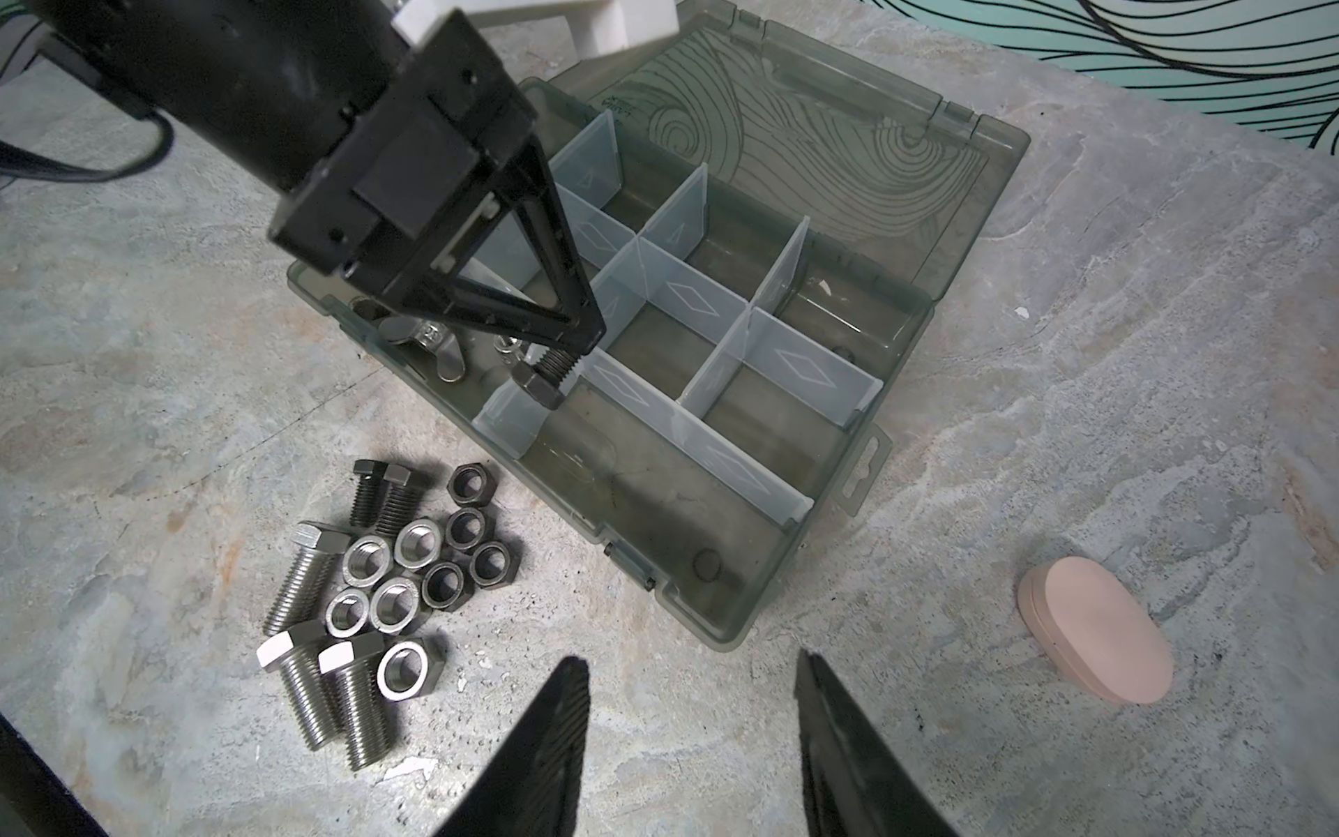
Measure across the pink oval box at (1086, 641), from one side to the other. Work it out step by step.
Real span ≈ 4.4 cm
Opposite edges: (1057, 668), (1134, 599)
Apparent span = √((1134 - 1057)² + (668 - 599)²) = 103 px
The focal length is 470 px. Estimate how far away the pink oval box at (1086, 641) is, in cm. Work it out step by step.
Depth = focal length × real span / apparent span = 470 × 4.4 / 103 = 20.1 cm
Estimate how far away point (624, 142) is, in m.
0.30
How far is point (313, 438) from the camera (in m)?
0.27
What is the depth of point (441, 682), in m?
0.22
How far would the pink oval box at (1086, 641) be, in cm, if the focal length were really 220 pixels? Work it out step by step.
Depth = focal length × real span / apparent span = 220 × 4.4 / 103 = 9.4 cm
